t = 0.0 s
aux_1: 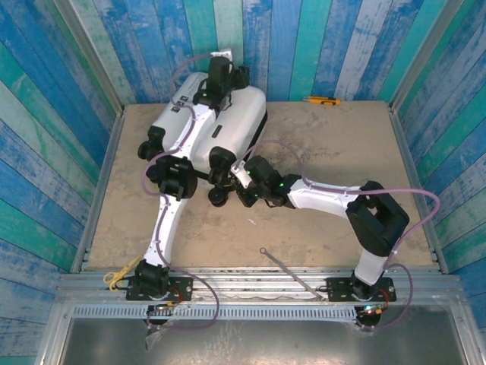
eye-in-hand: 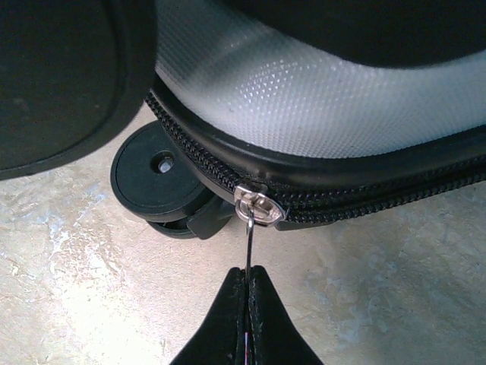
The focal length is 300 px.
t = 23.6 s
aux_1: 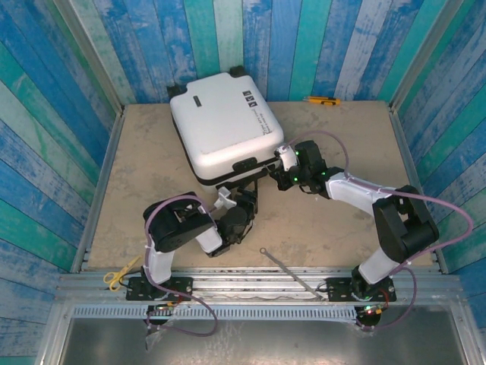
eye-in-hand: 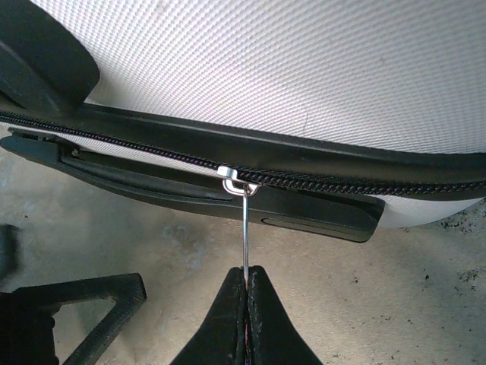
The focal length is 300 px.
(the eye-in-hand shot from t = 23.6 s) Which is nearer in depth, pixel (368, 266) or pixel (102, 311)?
pixel (368, 266)
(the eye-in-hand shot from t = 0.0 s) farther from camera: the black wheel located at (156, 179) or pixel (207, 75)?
the black wheel located at (156, 179)
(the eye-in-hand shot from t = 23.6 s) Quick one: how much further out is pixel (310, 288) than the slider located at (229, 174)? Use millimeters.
82 millimeters
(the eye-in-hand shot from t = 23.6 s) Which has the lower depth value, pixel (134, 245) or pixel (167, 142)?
pixel (167, 142)
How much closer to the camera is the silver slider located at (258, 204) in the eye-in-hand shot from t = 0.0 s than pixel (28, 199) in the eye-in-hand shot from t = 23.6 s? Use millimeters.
175 millimeters
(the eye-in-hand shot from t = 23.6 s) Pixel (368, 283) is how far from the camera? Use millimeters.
166 millimeters
